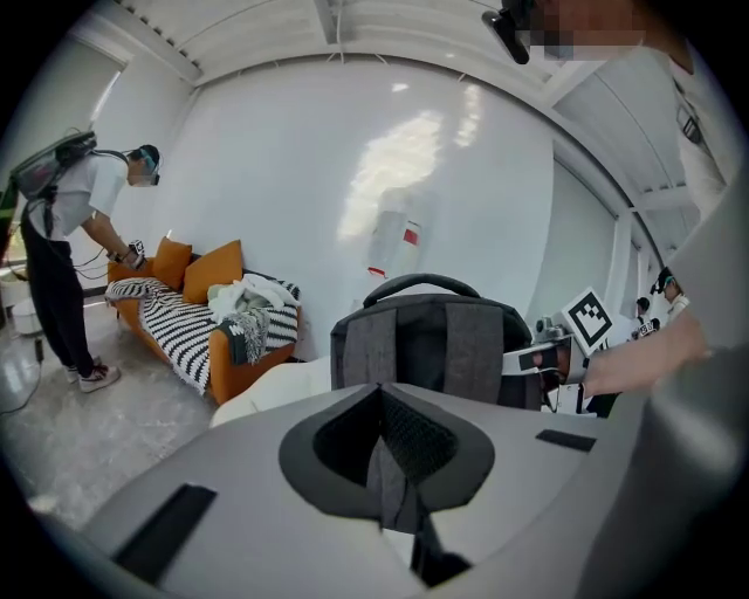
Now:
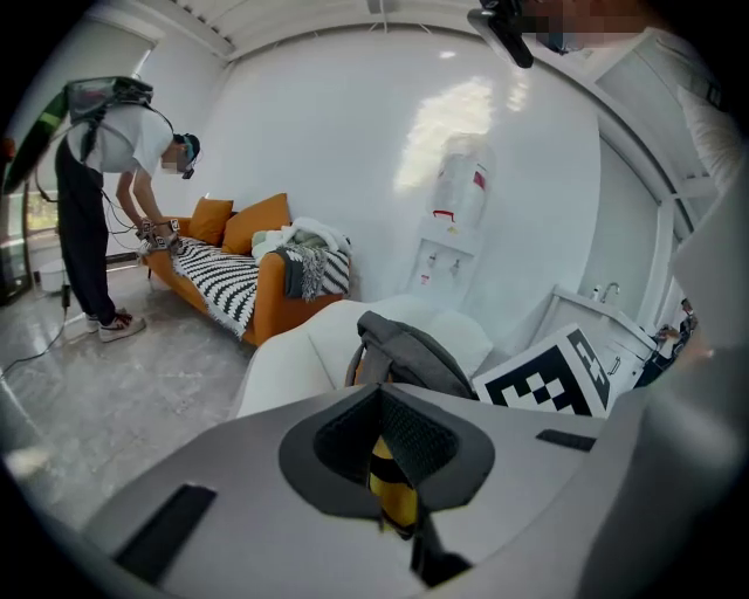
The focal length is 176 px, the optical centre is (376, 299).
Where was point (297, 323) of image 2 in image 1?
[246, 386]
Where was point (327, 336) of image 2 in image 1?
[266, 400]
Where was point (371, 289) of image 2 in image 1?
[319, 334]
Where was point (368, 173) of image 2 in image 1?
[313, 223]
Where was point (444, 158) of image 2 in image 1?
[377, 215]
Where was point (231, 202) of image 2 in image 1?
[190, 247]
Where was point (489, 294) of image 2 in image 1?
hidden
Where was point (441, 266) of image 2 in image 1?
hidden
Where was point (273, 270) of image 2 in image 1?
[219, 346]
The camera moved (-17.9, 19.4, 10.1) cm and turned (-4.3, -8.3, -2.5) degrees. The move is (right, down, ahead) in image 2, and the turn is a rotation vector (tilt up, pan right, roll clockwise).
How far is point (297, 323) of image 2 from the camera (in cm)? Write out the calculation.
In image 1: (246, 386)
Lens distortion: too large to triangulate
Depth by eye ≈ 63.5 cm
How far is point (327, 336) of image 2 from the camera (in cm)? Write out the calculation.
In image 1: (266, 400)
Lens distortion: too large to triangulate
Depth by eye ≈ 49.3 cm
